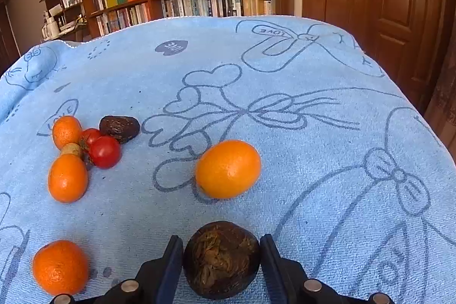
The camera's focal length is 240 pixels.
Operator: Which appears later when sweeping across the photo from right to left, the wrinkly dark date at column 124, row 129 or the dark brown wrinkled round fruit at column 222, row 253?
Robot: the wrinkly dark date
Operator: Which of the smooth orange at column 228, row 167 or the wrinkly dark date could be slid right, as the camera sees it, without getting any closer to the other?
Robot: the smooth orange
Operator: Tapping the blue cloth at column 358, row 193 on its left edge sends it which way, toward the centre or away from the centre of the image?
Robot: away from the centre
